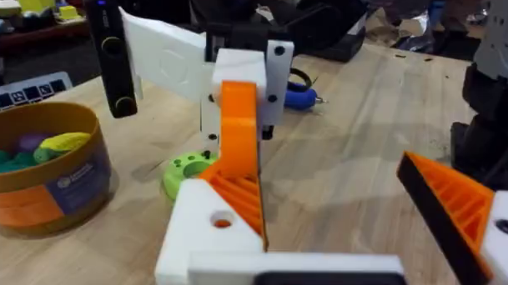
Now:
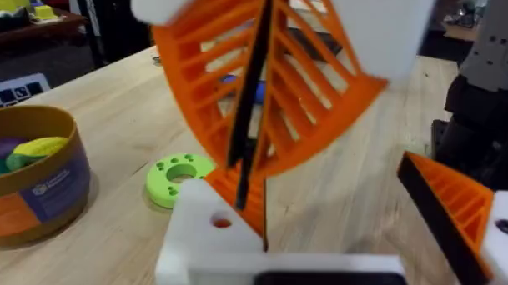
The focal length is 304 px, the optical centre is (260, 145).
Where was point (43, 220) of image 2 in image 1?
[67, 212]
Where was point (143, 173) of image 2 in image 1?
[161, 170]
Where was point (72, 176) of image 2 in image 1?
[94, 170]
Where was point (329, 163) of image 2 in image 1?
[345, 164]
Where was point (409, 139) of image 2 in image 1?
[427, 141]
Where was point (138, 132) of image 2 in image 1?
[156, 130]
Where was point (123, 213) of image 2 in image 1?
[141, 208]
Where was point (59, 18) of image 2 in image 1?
[82, 18]
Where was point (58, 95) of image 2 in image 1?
[79, 93]
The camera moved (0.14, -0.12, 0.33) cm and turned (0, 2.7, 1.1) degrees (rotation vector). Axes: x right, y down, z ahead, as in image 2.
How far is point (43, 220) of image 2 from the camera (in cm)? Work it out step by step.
In image 1: (67, 212)
Lens distortion: small
Without the rotation = (67, 212) rotated by (0, -2.7, -1.1) degrees = (48, 218)
Shift in x = 48 - 43 = 5 px, too small to triangulate
Depth ~ 30.7 cm
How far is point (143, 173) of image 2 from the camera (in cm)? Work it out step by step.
In image 1: (161, 170)
Lens distortion: small
Without the rotation = (161, 170) rotated by (0, -2.7, -1.1) degrees = (145, 172)
Shift in x = 145 - 143 = 2 px, too small to triangulate
Depth ~ 41.3 cm
